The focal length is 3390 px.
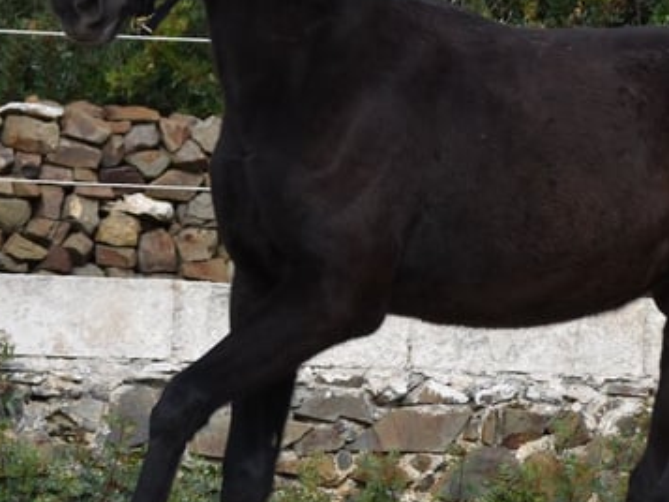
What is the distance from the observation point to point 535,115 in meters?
9.22

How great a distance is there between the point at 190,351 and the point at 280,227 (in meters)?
5.40

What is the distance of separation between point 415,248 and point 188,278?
7.85m

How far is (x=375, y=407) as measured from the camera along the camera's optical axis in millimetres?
13949

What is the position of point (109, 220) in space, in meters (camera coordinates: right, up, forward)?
(-1.13, 0.16, 17.11)

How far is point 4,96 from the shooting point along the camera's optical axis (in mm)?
18964

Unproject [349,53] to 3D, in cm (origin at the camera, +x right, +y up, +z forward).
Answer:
(4, 52, 899)

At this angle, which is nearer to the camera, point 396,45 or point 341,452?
point 396,45

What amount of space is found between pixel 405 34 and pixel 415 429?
4.83 metres

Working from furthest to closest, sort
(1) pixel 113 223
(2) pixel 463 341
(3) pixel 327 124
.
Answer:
(1) pixel 113 223 > (2) pixel 463 341 > (3) pixel 327 124

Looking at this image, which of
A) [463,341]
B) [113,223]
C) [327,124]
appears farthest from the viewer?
[113,223]

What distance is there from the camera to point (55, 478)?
42.1 feet

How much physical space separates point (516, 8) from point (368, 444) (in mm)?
7938

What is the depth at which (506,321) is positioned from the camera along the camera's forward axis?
930 cm

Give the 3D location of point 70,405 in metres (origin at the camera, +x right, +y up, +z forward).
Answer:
(-1.08, -0.63, 13.96)

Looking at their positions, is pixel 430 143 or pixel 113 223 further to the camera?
pixel 113 223

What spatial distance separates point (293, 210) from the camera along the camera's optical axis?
8.58m

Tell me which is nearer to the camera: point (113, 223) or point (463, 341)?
point (463, 341)

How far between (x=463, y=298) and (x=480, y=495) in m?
4.53

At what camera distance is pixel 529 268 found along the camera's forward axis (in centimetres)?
911

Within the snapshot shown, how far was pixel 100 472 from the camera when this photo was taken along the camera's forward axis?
13058 millimetres

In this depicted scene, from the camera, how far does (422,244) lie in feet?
29.5

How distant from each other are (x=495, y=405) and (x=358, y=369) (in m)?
0.58
